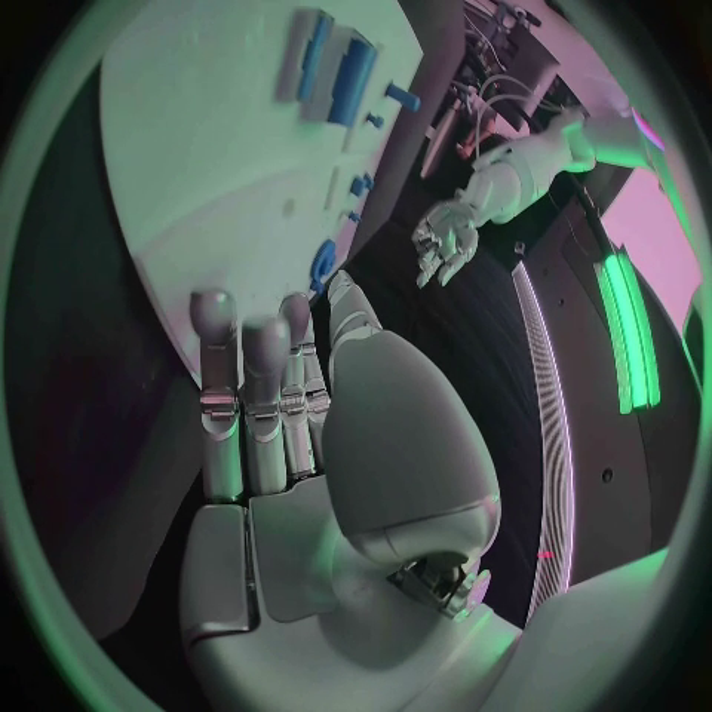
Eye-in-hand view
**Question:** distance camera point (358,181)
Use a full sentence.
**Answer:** Point (358,181) has a depth from the camera of 24 cm.

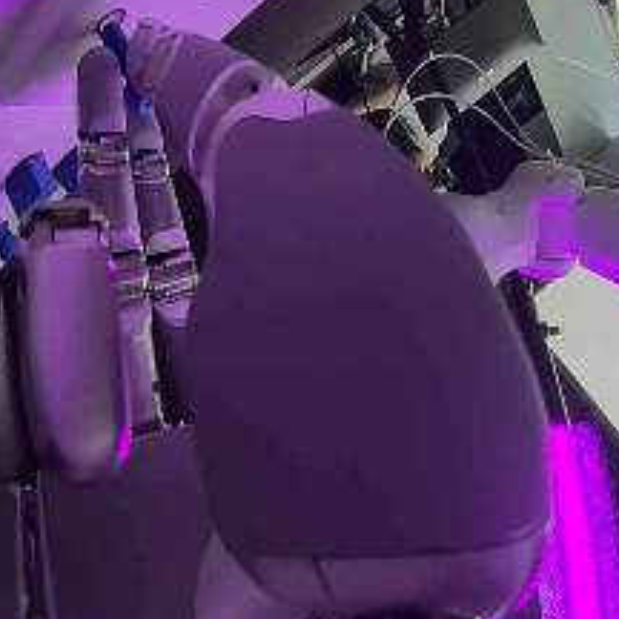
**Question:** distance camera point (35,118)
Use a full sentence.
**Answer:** Point (35,118) has a depth from the camera of 12 cm.

